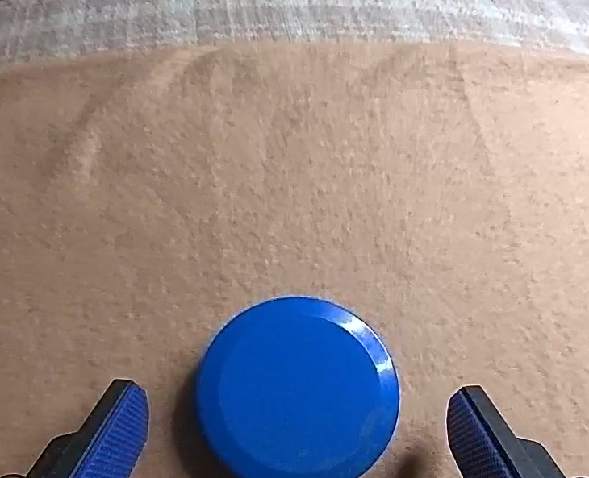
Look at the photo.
Taking depth into account, the point at x=319, y=81 and the tan cloth near x=377, y=189 are 4.8 centimetres apart.
Straight-line distance, the point at x=235, y=173 to the point at x=256, y=168: 0.7 centimetres.
The depth of the point at x=131, y=244 is 13.8 centimetres.
The camera's distance to the round blue lid near x=298, y=396 comes out to 11.3 centimetres.
The tan cloth near x=377, y=189 sits 15.5 centimetres from the camera.
Straight-line distance, the point at x=471, y=191 to the round blue lid near x=298, y=396: 9.2 centimetres.
Between the point at x=131, y=244 and the point at x=248, y=164, the distance is 4.4 centimetres.
